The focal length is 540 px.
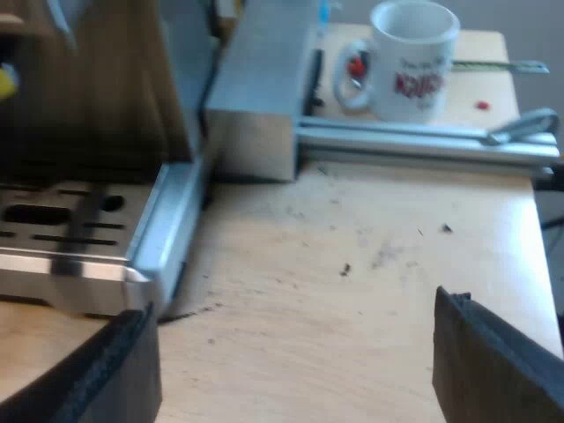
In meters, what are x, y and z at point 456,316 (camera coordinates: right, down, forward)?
(0.032, 0.019, 0.105)

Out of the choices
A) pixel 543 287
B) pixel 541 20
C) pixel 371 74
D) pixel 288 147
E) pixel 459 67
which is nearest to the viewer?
pixel 543 287

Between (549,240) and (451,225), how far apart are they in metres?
1.145

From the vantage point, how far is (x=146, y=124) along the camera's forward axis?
440 mm

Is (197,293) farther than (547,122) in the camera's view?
No

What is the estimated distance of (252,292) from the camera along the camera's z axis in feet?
1.424

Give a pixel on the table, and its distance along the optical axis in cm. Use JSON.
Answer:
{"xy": [423, 198], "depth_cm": 49.8}

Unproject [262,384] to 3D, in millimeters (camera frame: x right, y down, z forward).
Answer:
(-20, 116, 381)

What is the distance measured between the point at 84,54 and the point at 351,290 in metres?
0.270

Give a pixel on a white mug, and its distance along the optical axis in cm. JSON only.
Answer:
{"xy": [405, 57], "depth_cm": 50.4}

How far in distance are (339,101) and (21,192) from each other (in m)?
0.316

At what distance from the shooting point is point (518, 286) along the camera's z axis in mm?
431

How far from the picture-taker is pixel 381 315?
1.365ft

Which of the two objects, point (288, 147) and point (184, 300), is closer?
point (184, 300)

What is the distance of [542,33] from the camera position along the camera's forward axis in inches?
47.13

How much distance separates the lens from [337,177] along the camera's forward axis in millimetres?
520

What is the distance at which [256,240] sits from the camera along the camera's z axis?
0.471m

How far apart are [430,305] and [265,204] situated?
17.3 cm

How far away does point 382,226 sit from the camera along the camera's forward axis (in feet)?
1.567
